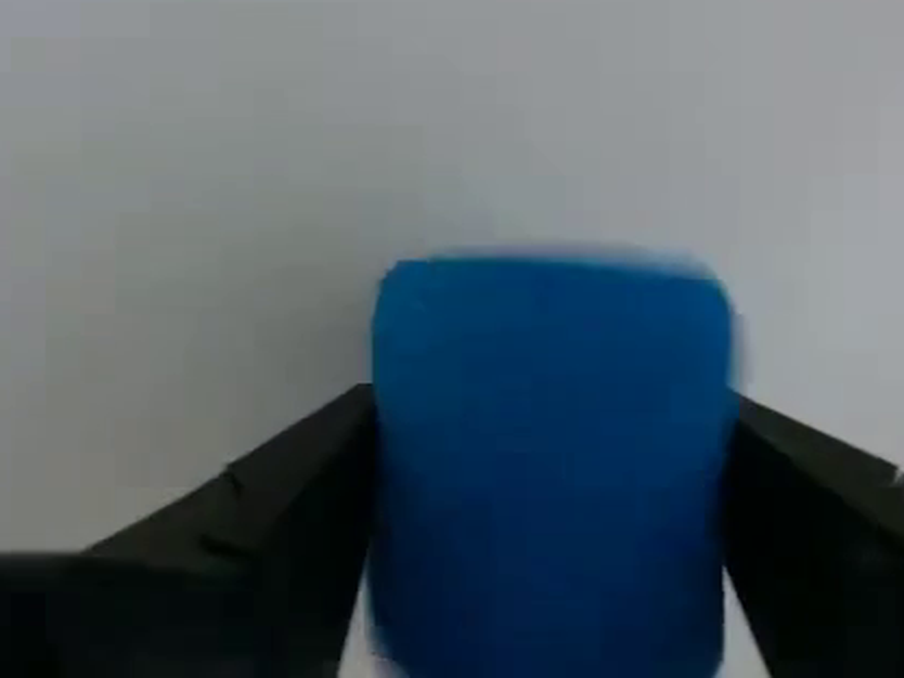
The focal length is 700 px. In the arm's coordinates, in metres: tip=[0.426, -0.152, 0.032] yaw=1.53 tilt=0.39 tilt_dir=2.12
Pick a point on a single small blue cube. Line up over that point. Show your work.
Single small blue cube: at (551, 455)
Where the gripper would land: (533, 412)
Gap right in the image ≈ -0.008 m (measured in the arm's xy plane; from this camera angle, the point appears right of the landing spot)
Gap up in the image ≈ 0.004 m
Image right, in the arm's axes = (cos(yaw), sin(yaw)) = (cos(1.53), sin(1.53)) = (0.041, 0.999)
Image up, in the arm's axes = (-sin(yaw), cos(yaw)) = (-0.999, 0.041)
Move = gap right · image right + gap up · image up = -0.008 · (0.041, 0.999) + 0.004 · (-0.999, 0.041) = (-0.004, -0.008) m
New position = tip + move = (0.426, -0.152) + (-0.004, -0.008) = (0.422, -0.160) m
Length of the move = √((-0.004)² + (-0.008)²) = 0.009 m
Lined up to begin with (within 0.02 m)? 0.009 < 0.02, so yes
